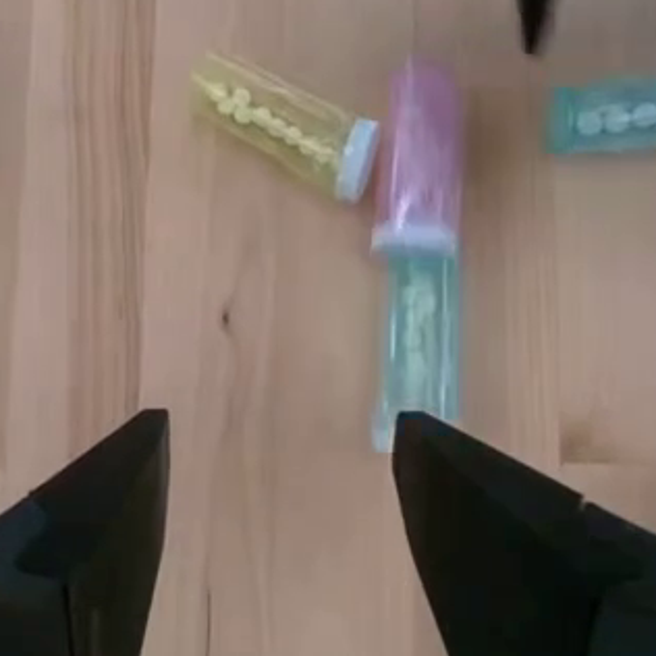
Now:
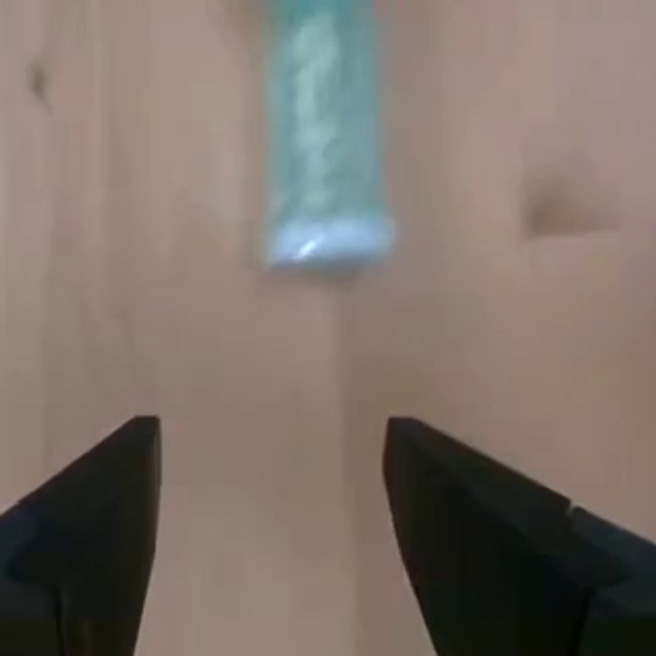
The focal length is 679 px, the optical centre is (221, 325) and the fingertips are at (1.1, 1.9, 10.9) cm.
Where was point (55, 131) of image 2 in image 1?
[233, 349]
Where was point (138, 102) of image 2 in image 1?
[293, 332]
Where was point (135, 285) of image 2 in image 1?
[281, 457]
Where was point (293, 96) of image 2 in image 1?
[401, 330]
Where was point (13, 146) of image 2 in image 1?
[204, 358]
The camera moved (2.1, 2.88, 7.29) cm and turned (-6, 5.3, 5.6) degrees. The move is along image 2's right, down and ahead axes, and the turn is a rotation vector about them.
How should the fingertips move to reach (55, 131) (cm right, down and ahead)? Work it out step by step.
Match in image 1: (233, 349)
Lens distortion: small
With the camera's turn undone = (233, 349) rotated by (6, -5.3, -5.6) degrees = (169, 280)
Disparity in y = 280 - 131 = 149 px
Pixels from centre = 280 - 325 = -45 px
Depth = (focal length × move down - pixels from centre × move ahead) / disparity = (679 × 2.88 - (-45) × 7.29) / 149 = (1955.52 - (-328.05)) / 149 = 2283.57 / 149 = 15.3 cm
Right of the camera = (x - centre x) × depth / focal length = (55 - 221) × 15.3 / 679 = -3.7 cm
Down from the camera = (y - centre y) × depth / focal length = (131 - 325) × 15.3 / 679 = -4.4 cm
From the fingertips = (right, down, depth) - fingertips = (-3.7, -4.4, 15.3) - (1.1, 1.9, 10.9) = (-4.8, -6.3, 4.4) cm
Would the fingertips close on that exact spot? no
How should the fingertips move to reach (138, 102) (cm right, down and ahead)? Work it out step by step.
Match in image 1: (293, 332)
Lens distortion: small
With the camera's turn undone = (293, 332) rotated by (6, -5.3, -5.6) degrees = (227, 257)
Disparity in y = 257 - 102 = 155 px
Pixels from centre = 257 - 325 = -68 px
Depth = (focal length × move down - pixels from centre × move ahead) / disparity = (679 × 2.88 - (-68) × 7.29) / 155 = (1955.52 - (-495.72)) / 155 = 2451.24 / 155 = 15.8 cm
Right of the camera = (x - centre x) × depth / focal length = (138 - 221) × 15.8 / 679 = -1.9 cm
Down from the camera = (y - centre y) × depth / focal length = (102 - 325) × 15.8 / 679 = -5.2 cm
From the fingertips = (right, down, depth) - fingertips = (-1.9, -5.2, 15.8) - (1.1, 1.9, 10.9) = (-3.0, -7.1, 4.9) cm
Would the fingertips close on that exact spot? no
